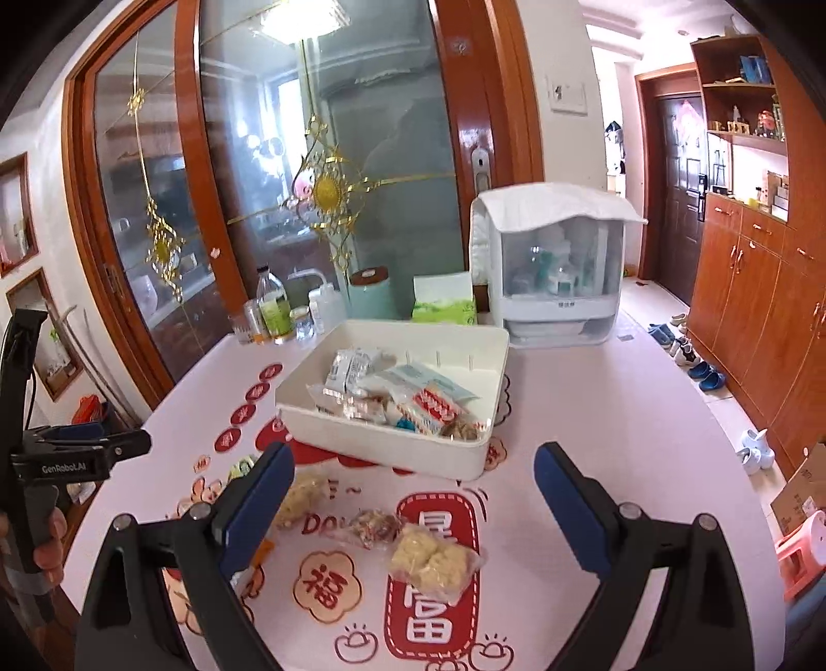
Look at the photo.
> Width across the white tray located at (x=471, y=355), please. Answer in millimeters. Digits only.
322
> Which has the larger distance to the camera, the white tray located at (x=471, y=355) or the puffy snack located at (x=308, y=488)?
white tray
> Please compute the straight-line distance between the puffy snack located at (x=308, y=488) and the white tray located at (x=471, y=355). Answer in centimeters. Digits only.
33.6
